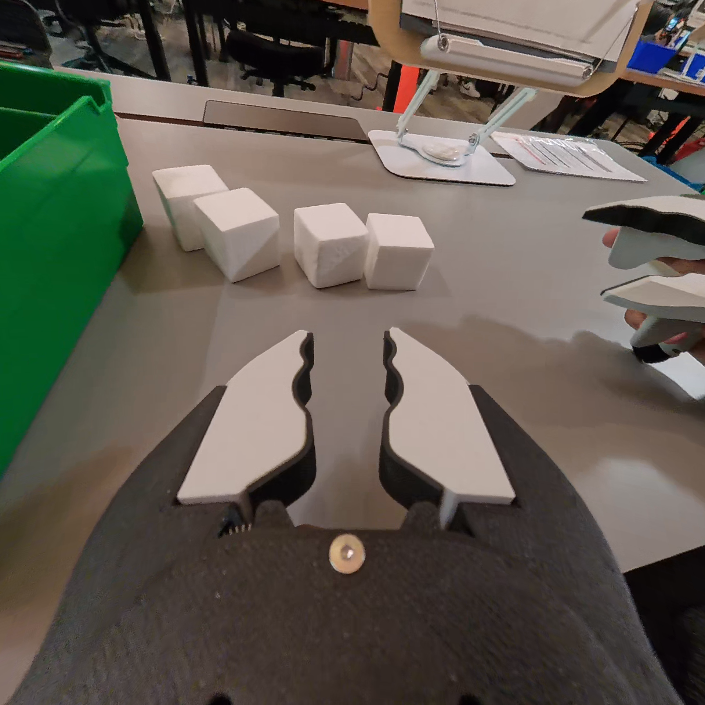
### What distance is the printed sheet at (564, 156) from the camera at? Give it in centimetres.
60.9

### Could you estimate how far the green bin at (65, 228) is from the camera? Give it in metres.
0.174

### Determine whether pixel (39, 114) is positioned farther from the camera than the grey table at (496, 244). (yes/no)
No.

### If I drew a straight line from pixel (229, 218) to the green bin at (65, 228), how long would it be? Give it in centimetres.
9.5

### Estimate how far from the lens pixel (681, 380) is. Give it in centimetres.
27.1

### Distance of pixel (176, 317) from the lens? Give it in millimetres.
223

